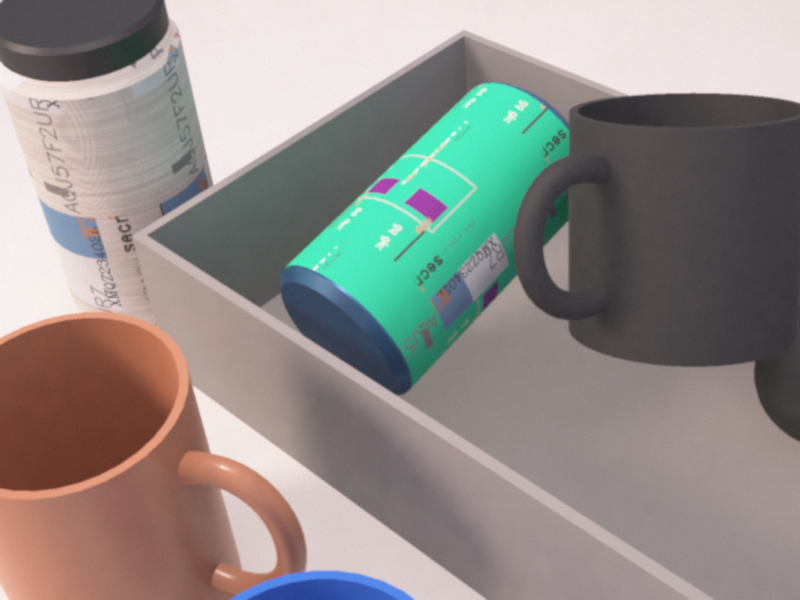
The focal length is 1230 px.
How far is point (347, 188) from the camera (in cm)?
57.1
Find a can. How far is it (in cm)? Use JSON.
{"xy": [428, 238], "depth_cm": 45.0}
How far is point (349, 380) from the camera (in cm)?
42.3
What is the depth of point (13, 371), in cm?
41.5
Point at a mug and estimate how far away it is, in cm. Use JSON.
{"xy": [139, 507], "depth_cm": 37.2}
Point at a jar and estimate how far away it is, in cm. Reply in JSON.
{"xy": [102, 133], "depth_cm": 48.5}
